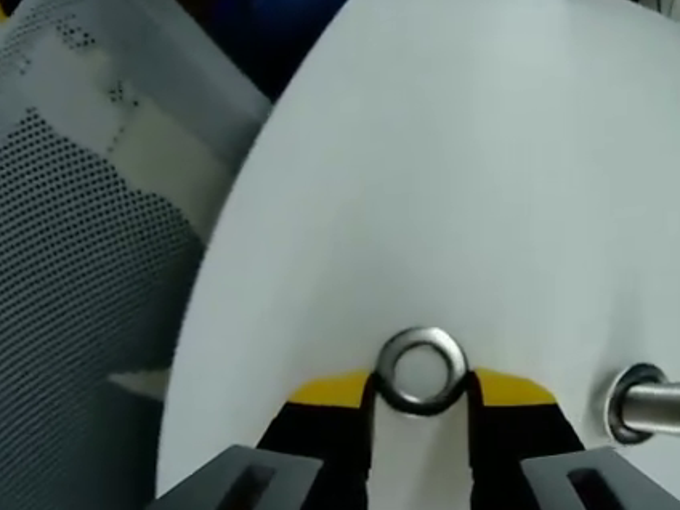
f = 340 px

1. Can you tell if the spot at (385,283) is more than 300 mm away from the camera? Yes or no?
No
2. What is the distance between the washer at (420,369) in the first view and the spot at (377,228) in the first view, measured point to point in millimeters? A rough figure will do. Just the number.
63
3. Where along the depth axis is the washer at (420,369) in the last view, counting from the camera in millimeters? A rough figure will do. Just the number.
126
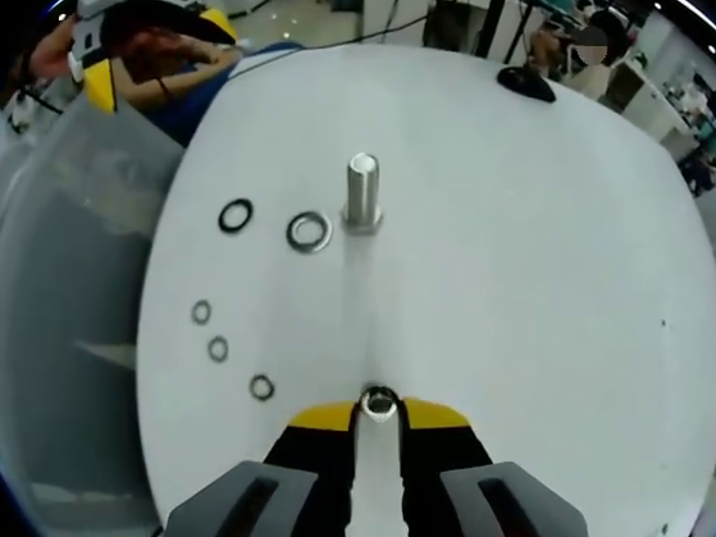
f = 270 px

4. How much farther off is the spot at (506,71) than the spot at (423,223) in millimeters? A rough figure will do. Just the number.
76
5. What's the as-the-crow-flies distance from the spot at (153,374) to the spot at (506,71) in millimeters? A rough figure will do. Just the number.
571
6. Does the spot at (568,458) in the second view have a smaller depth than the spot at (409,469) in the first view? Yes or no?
No
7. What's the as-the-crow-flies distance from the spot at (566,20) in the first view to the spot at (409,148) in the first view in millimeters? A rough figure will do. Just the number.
186
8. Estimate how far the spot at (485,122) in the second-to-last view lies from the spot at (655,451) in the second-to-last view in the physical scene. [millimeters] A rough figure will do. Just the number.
190
